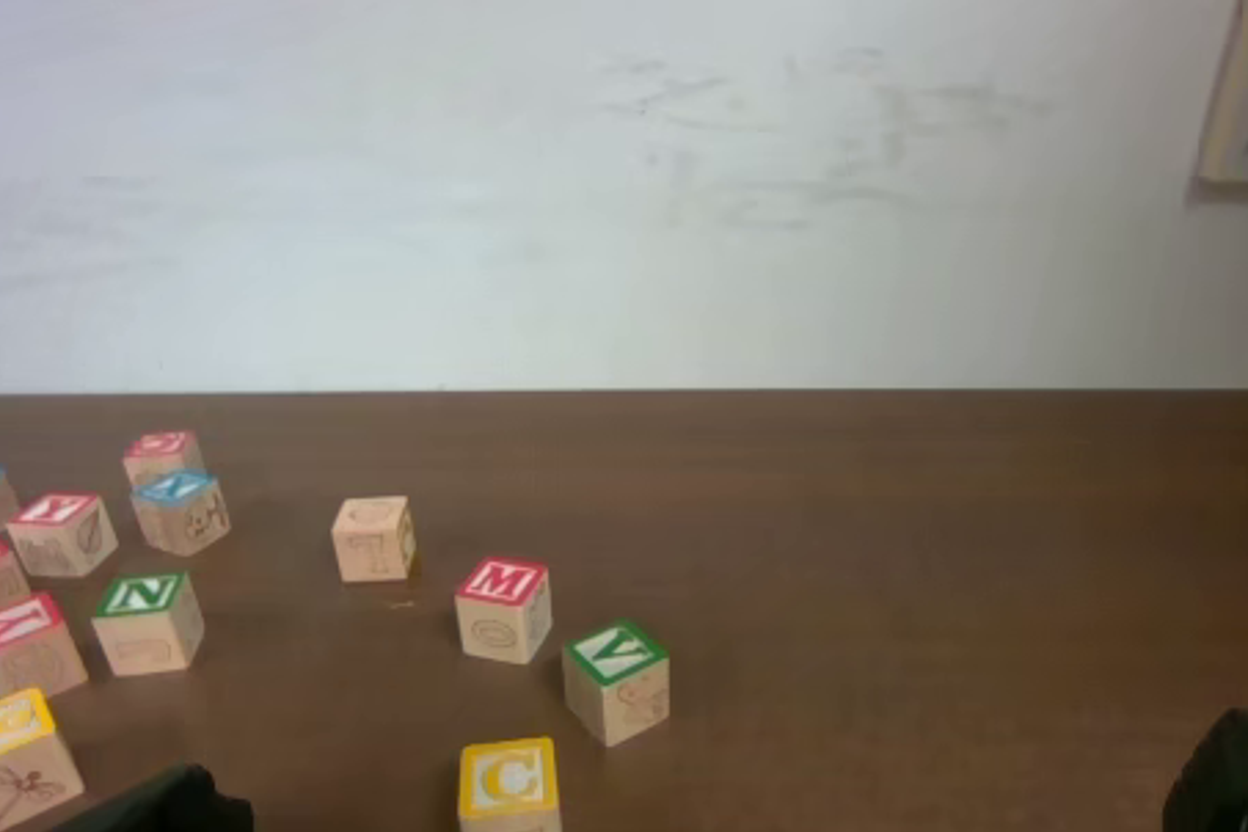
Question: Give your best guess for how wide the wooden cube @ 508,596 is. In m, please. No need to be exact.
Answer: Maybe 0.04 m.

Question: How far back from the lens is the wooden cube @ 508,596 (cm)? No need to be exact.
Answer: About 37 cm.

